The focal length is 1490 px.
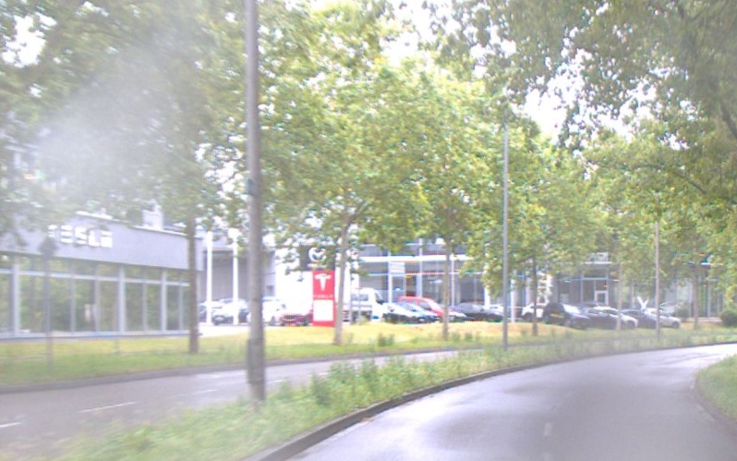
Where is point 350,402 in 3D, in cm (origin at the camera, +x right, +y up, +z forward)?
(-29, -265, 2406)

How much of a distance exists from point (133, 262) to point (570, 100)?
32.3 m

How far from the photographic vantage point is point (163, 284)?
70111 millimetres

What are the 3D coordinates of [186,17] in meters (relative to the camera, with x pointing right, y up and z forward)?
(-4.32, 4.81, 35.96)

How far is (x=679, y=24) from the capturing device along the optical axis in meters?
31.5

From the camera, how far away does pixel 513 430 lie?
2141 centimetres

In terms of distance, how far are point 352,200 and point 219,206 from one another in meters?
9.18

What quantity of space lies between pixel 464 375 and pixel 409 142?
78.0 ft

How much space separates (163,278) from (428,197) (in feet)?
45.5

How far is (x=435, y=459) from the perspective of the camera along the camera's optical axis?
16.6 m

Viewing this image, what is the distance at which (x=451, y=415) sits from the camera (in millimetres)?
24634

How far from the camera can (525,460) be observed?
56.7ft

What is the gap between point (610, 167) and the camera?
151ft

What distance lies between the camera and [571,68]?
118 ft

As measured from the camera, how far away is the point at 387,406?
87.1 feet

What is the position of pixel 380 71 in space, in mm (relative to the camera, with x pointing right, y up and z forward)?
(526, 5986, 59771)
